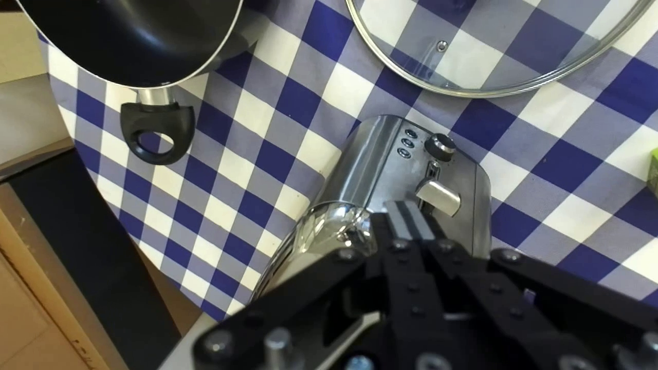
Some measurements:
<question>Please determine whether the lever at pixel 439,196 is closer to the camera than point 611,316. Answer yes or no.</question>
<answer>No.</answer>
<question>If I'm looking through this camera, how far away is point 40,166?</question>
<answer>73.3cm.</answer>
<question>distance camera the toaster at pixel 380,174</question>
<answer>29.1cm.</answer>
